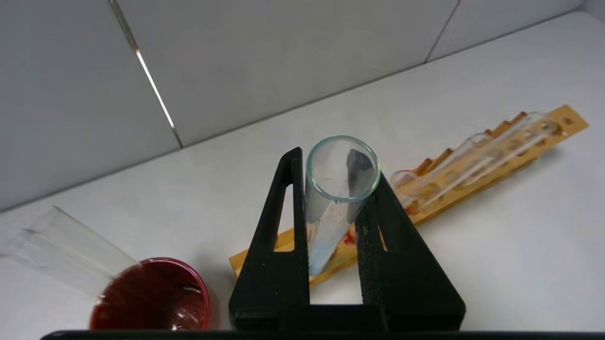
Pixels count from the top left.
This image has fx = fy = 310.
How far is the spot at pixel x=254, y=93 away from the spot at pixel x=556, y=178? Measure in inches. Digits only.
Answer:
16.3
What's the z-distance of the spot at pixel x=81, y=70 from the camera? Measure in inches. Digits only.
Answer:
9.7
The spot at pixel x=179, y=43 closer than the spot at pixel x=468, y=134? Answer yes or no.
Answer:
Yes.
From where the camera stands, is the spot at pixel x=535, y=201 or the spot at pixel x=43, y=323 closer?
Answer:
spot at pixel x=43, y=323
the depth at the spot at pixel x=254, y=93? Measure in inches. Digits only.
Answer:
14.3
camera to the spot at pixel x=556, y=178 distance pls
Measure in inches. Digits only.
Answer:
15.9
